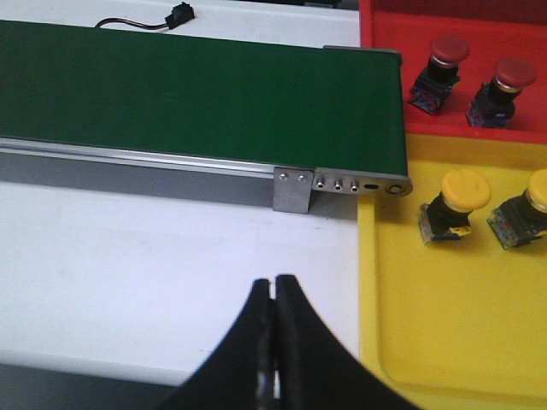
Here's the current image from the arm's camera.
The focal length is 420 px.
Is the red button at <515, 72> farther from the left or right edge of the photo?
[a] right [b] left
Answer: [b]
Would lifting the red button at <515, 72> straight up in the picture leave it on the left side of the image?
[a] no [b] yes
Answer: [a]
